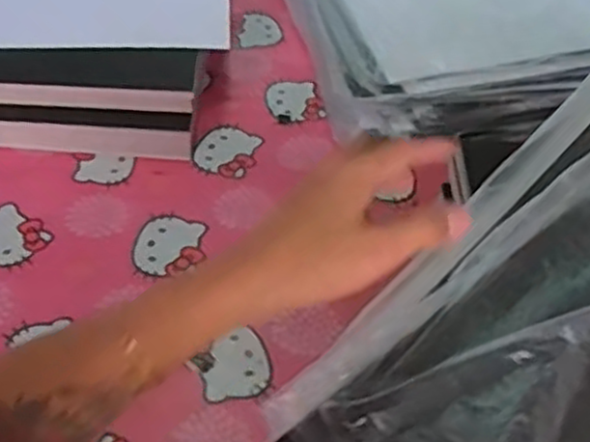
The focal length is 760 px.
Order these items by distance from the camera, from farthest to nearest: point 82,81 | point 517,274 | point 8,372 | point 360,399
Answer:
point 82,81 → point 517,274 → point 360,399 → point 8,372

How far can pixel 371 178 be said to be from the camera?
16.15 inches

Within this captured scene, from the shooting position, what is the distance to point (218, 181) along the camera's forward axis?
2.830 ft

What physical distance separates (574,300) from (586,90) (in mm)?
250

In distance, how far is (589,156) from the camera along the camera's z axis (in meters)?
0.597

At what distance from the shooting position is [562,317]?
498 mm

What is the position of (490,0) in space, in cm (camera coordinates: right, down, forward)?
(26.4, -30.2, 103.7)

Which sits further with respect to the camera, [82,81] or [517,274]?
[82,81]

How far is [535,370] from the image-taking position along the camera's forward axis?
18.60 inches

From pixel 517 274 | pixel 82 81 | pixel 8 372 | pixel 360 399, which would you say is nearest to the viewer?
pixel 8 372

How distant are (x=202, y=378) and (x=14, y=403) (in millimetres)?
316

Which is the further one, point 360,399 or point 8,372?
point 360,399

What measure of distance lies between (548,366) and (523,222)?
116 mm

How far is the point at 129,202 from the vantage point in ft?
2.726

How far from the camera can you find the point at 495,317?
50.4 centimetres

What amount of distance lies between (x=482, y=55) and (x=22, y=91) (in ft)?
1.861

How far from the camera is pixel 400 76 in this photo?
0.917m

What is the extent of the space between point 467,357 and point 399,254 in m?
0.115

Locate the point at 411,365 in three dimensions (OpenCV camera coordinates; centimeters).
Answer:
(6.8, 8.5, 47.6)

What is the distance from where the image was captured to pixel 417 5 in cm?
103.3

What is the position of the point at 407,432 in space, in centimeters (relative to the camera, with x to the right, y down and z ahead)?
(6.1, 11.7, 44.7)

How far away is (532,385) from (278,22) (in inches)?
29.21
